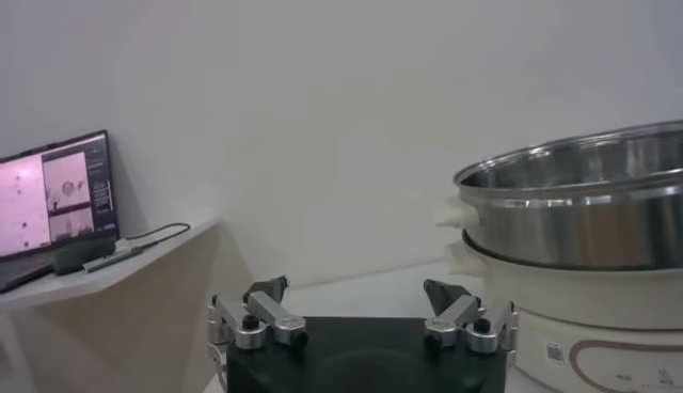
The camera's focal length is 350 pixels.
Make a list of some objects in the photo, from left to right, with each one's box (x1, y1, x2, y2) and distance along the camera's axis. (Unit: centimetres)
- black laptop: [0, 130, 118, 293]; 81.1 cm
- white electric steamer: [439, 121, 683, 393]; 29.2 cm
- stainless steel steamer pot: [444, 121, 683, 269]; 27.5 cm

